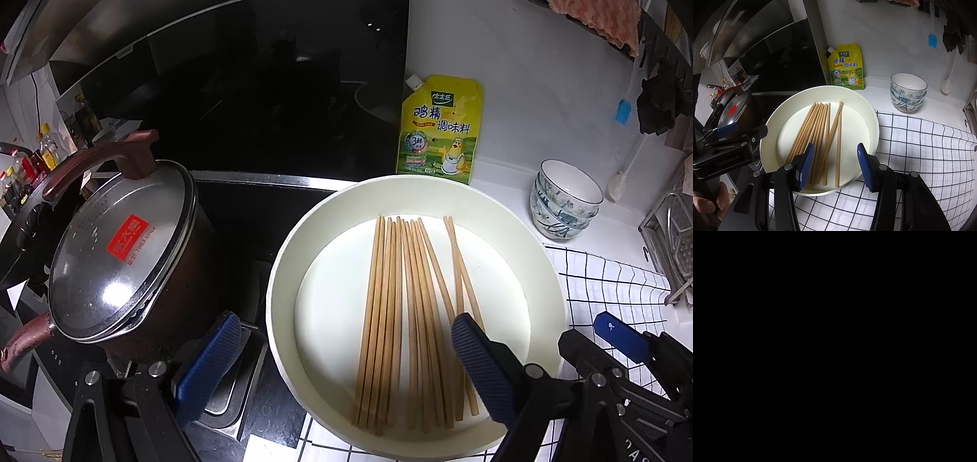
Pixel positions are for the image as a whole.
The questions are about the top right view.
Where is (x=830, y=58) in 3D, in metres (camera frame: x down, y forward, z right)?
(-0.227, 0.352, -0.018)

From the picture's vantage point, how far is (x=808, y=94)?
33.0 centimetres

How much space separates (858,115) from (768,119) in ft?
0.84

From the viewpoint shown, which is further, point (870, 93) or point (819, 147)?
point (870, 93)

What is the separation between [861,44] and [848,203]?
45.4 centimetres

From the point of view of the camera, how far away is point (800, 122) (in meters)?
0.32

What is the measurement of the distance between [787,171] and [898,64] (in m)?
0.41

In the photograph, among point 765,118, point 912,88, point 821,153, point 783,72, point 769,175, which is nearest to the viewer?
point 769,175

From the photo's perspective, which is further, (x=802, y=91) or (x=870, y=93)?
(x=870, y=93)

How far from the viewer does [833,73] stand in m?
0.39

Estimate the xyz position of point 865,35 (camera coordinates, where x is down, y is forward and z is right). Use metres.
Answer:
(-0.275, 0.261, 0.098)

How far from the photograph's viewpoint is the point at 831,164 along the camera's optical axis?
0.23m

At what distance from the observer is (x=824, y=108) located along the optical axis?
0.34 m

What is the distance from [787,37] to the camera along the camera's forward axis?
254 mm

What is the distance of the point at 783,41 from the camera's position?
0.886 feet

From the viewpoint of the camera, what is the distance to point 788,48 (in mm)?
288

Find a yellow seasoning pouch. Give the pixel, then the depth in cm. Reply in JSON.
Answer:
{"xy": [845, 67], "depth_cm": 36.3}

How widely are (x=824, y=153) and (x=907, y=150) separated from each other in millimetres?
213
